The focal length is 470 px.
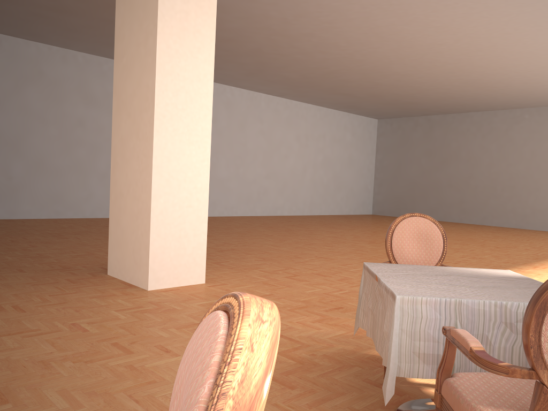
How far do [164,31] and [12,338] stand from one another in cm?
293

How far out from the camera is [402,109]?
17.3m

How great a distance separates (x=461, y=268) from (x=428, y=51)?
8.55m

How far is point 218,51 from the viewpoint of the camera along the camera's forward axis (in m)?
10.7

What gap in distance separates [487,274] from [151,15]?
12.3ft

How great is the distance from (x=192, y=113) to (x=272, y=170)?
37.1ft

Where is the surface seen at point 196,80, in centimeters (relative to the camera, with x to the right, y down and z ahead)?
(-77, -130, 471)

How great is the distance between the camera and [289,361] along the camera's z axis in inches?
113

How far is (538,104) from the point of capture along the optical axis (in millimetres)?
14915

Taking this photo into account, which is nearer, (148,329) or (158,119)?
(148,329)

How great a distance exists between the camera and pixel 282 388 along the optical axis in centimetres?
249

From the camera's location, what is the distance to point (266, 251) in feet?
24.6

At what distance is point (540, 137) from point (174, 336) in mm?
15669

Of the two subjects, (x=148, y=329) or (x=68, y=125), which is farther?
(x=68, y=125)

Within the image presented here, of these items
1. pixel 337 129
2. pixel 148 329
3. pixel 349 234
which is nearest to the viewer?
pixel 148 329

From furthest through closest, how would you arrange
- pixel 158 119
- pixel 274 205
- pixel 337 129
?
pixel 337 129
pixel 274 205
pixel 158 119

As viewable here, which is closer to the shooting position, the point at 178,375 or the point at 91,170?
the point at 178,375

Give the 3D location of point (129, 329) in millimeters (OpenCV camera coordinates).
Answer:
(-1015, 832, 3328)

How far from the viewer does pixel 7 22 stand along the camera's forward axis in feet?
30.9

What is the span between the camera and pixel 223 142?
1450 cm

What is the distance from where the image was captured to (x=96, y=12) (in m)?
8.56

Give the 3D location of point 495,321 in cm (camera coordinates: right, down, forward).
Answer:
(82, 41, 176)

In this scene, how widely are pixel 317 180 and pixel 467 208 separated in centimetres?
552
